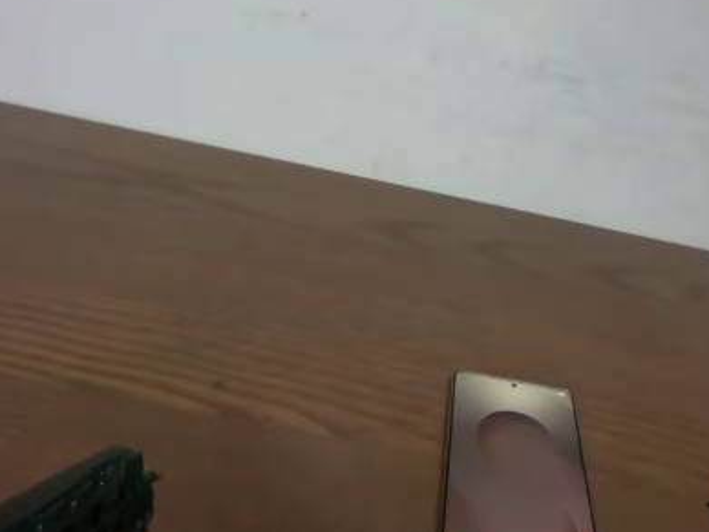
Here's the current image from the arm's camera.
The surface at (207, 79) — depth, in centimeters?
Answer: About 59.1 centimeters.
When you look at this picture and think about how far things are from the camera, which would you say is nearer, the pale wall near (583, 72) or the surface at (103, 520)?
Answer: The surface at (103, 520), I think.
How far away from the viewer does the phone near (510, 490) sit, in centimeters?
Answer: Maybe 28.6 centimeters.
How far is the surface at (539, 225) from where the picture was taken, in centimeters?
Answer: It's 57.9 centimeters away.
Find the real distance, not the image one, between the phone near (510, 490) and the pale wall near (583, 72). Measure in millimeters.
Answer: Around 405 millimeters.
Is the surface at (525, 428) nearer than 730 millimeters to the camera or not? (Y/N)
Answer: Y
